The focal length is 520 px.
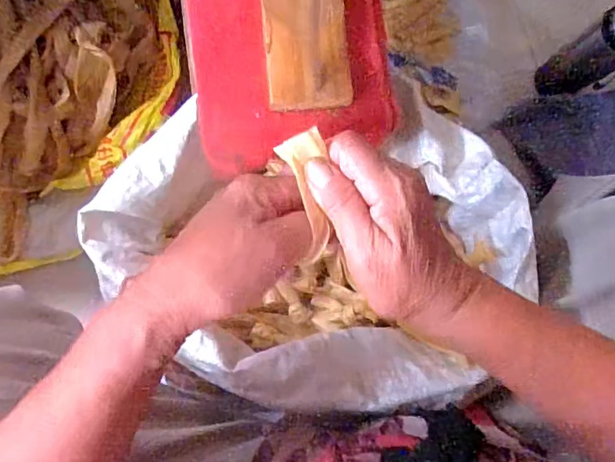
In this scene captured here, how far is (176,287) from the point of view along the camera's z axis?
0.258 m

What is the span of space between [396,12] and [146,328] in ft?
2.279

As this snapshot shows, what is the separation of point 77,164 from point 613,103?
2.526 feet

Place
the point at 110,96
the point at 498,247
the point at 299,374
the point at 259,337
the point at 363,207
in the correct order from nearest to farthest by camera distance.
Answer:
the point at 363,207
the point at 299,374
the point at 498,247
the point at 259,337
the point at 110,96

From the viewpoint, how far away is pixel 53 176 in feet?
2.427

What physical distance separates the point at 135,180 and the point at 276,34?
0.526 feet

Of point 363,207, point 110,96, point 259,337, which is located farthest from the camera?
point 110,96

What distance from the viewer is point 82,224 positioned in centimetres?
40.6

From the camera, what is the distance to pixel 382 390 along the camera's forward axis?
380 millimetres

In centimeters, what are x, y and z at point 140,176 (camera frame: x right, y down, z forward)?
(-13.5, -4.3, 41.9)

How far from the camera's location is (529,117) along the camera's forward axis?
791 millimetres

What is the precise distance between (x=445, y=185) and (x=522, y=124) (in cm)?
43.7

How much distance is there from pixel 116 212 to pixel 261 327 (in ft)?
0.526

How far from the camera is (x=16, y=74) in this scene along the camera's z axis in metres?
0.672

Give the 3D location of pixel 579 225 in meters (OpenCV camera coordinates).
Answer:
(0.233, -0.004, 0.446)

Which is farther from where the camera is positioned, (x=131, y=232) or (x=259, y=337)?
(x=259, y=337)

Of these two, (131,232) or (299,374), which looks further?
(131,232)

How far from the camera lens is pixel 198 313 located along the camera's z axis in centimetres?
25.9

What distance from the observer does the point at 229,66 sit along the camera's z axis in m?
0.380

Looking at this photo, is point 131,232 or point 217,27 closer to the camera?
point 217,27

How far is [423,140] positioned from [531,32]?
605 mm

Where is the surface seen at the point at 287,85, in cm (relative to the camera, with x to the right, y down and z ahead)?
(-1.5, -10.3, 36.7)

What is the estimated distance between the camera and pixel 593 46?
705 mm
